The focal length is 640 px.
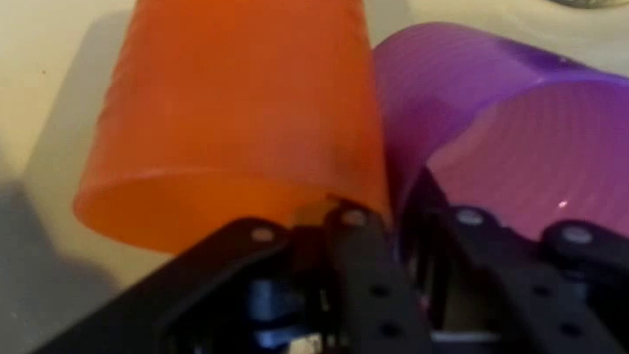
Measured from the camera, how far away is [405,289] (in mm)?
101

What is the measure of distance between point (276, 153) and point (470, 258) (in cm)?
4.4

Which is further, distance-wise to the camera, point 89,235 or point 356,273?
point 89,235

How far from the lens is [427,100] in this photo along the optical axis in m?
0.171

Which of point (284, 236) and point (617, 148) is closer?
point (284, 236)

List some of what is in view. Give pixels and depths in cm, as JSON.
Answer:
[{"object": "orange cup", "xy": [245, 60], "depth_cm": 14.6}, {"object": "purple cup", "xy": [535, 130], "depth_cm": 22.7}]

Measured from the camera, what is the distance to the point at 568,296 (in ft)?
0.334

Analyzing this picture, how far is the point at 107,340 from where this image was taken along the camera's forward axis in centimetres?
9.2

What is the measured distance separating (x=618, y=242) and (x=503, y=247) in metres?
0.021

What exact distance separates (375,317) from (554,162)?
0.492ft

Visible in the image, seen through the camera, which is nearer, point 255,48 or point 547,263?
point 547,263

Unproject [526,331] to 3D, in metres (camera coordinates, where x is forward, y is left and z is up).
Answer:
(0.094, -0.029, -0.021)

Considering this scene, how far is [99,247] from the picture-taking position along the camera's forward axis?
0.321 meters

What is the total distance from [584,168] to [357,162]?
0.343 feet

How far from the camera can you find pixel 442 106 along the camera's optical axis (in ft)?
0.544

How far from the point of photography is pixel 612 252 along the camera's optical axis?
0.122m

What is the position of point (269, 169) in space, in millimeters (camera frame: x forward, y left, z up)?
(132, 9, 1)

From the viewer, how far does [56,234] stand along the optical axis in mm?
309
